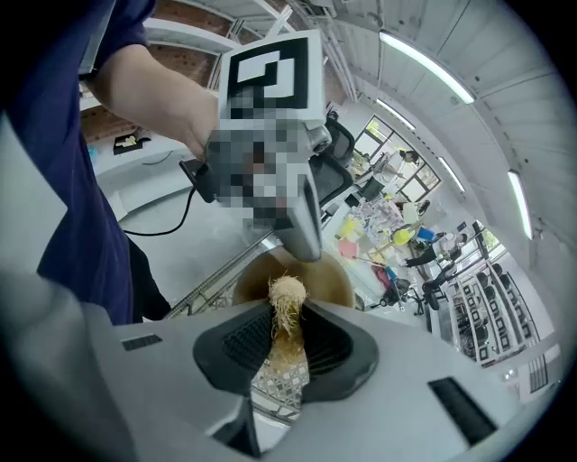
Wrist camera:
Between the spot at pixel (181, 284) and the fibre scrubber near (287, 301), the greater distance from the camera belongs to the spot at pixel (181, 284).
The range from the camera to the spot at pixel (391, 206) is 1972 mm.
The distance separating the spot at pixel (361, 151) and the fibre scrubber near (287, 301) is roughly 5219 mm.
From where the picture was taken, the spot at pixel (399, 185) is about 3671 mm away.
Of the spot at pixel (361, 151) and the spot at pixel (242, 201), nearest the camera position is the spot at pixel (242, 201).
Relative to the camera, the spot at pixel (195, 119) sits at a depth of 84 mm.
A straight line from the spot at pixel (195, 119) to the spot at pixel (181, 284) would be 1095 mm long.
